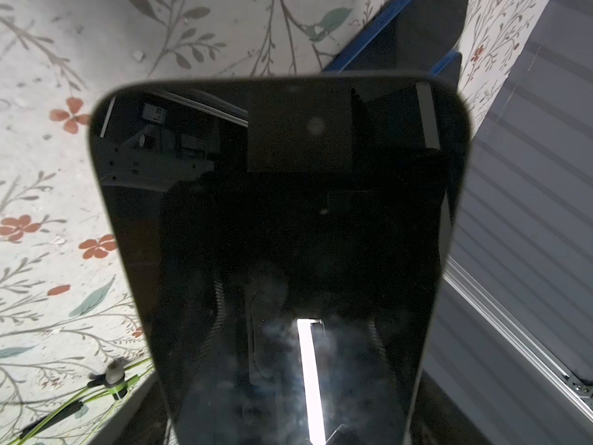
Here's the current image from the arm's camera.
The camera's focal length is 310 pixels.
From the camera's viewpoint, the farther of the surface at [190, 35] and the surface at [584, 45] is the surface at [584, 45].
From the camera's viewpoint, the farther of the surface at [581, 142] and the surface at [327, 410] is the surface at [581, 142].
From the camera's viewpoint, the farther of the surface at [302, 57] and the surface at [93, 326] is the surface at [93, 326].
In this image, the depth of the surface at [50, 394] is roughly 20.6 cm.
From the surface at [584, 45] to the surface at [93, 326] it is 52.9 cm.
